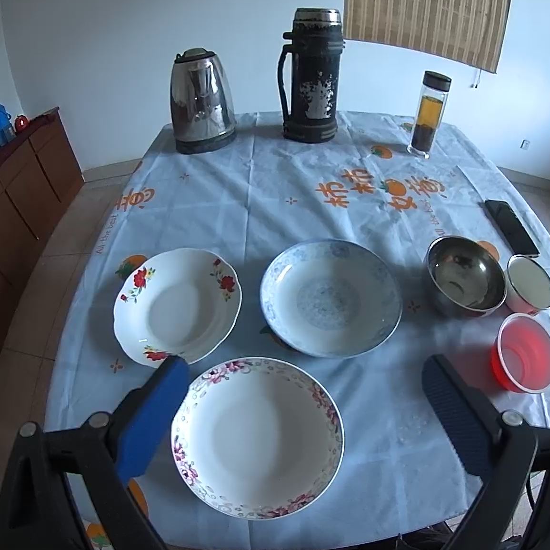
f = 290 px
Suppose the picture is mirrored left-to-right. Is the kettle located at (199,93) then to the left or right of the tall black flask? Right.
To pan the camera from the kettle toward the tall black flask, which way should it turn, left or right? Right.
